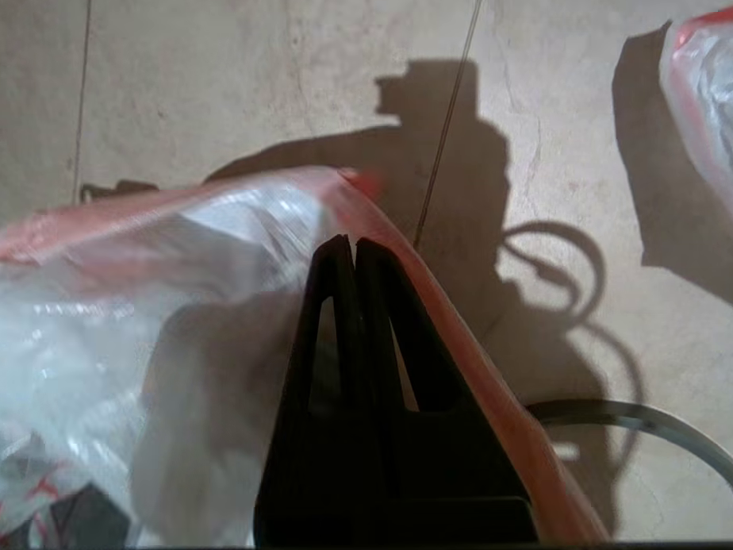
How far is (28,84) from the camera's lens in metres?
0.424

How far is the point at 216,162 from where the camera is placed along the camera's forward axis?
41.0 centimetres

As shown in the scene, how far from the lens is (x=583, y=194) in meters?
0.371

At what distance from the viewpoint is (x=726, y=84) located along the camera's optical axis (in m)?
0.269

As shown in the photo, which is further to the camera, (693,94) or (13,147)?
(13,147)

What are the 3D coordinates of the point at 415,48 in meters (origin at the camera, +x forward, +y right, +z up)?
(0.366, 0.034, 0.161)

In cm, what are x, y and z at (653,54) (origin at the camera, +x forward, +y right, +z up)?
(34.1, 18.0, 14.0)

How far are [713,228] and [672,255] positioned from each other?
29 mm

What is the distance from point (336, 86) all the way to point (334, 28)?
0.132 feet

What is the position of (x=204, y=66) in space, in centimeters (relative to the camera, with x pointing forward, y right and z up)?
(39.5, -12.9, 16.6)

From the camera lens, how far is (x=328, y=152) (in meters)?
0.393

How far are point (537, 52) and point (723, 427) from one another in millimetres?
297

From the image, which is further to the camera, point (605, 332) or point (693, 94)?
point (605, 332)

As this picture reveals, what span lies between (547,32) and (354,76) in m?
0.131

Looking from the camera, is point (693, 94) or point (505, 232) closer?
point (693, 94)

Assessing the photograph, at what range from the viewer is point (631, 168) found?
0.362 metres

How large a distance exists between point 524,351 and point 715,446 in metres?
0.149

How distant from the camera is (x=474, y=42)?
358 millimetres

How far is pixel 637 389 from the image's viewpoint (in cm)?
39.6

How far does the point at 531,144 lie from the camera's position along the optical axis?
0.368 metres

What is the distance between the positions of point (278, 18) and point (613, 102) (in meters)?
0.242
